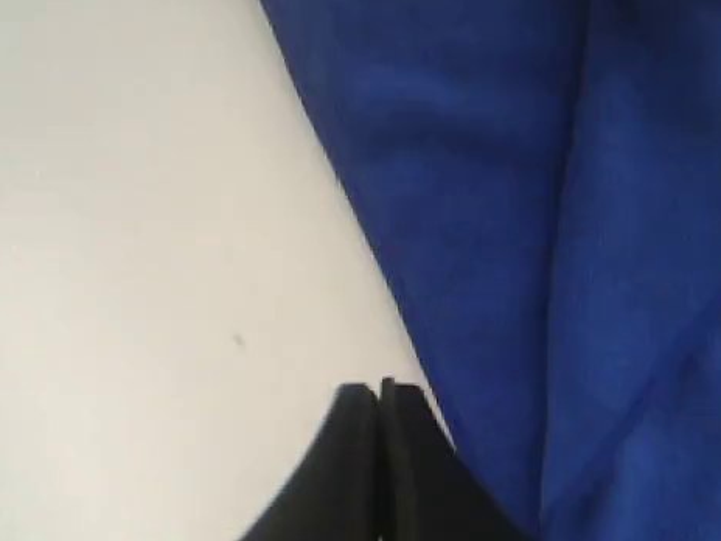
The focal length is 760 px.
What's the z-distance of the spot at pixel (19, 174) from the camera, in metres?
0.257

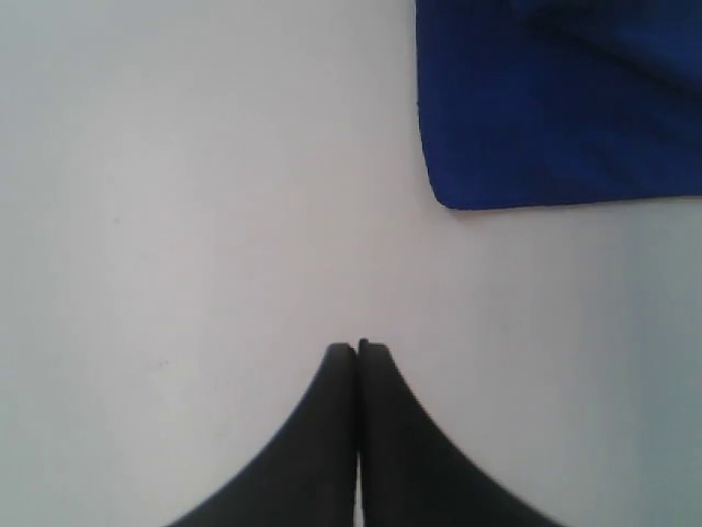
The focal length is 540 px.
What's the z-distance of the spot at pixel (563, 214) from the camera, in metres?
0.318

